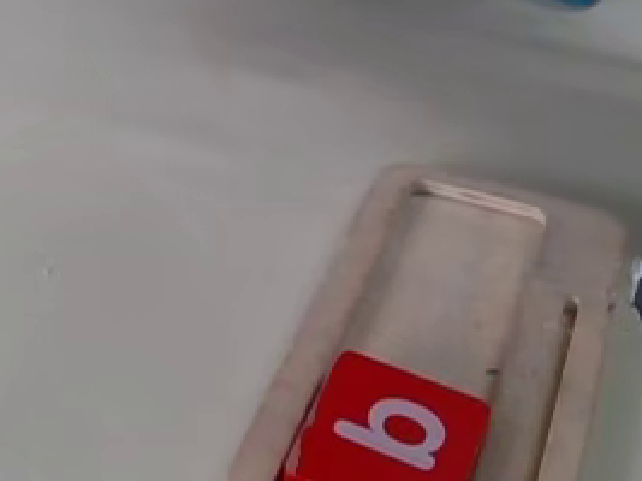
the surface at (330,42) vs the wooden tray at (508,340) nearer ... wooden tray at (508,340)
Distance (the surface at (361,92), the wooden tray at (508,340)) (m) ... 0.095
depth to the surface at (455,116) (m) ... 0.263
